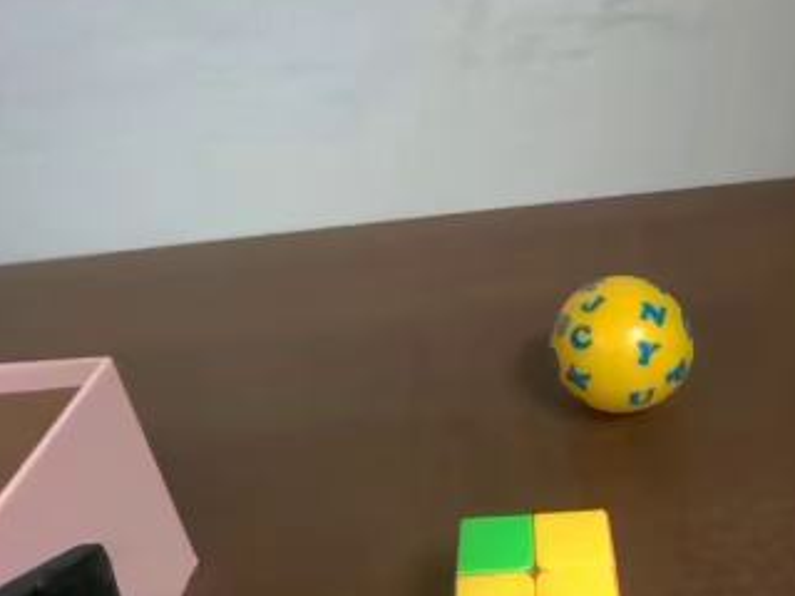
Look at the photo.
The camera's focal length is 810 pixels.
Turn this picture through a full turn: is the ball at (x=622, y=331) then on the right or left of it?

right

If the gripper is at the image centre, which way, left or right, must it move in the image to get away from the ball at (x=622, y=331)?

left

